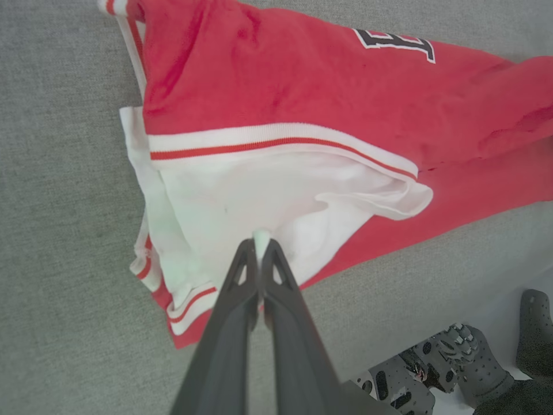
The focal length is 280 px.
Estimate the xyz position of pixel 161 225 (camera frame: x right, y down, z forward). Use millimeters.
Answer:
(-59, 9, 144)

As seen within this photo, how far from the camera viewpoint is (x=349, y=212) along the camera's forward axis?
185mm

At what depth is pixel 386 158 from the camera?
0.634ft

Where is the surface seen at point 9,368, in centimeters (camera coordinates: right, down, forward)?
(-14.5, 8.8, 14.2)

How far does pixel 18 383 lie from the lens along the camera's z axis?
14.5 centimetres

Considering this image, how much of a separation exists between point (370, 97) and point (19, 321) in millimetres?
248

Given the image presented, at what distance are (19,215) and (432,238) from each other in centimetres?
28.9

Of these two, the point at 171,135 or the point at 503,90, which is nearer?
the point at 171,135

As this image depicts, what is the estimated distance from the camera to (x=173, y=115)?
134 mm

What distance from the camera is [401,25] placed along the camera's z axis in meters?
0.214

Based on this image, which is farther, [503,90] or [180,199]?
[503,90]

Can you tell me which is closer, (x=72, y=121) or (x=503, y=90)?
(x=72, y=121)

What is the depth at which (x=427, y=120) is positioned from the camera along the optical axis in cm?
21.2

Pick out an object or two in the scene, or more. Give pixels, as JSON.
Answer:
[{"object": "white sleeve", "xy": [265, 196]}]

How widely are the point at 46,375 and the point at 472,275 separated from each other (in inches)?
13.28

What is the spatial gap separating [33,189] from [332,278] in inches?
7.56

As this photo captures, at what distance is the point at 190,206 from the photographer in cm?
14.2

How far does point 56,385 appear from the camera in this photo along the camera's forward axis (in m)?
0.152
